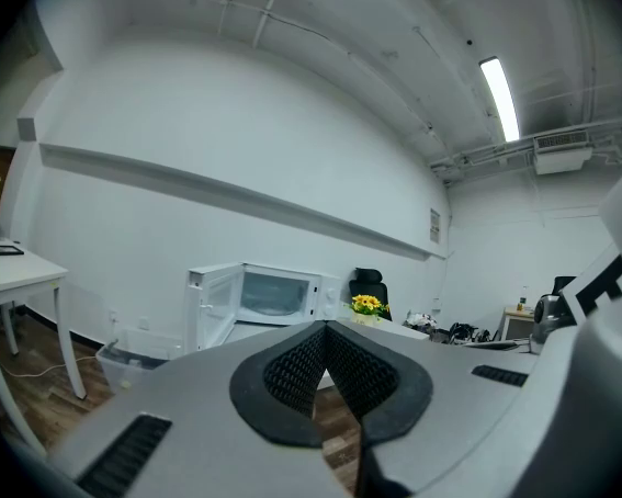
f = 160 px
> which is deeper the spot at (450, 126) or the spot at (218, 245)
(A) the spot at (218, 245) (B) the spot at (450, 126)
B
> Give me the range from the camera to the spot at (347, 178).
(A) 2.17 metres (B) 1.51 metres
B
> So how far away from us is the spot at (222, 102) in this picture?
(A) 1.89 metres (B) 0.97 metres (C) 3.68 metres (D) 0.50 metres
B
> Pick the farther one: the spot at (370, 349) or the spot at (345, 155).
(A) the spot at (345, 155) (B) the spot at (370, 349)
A
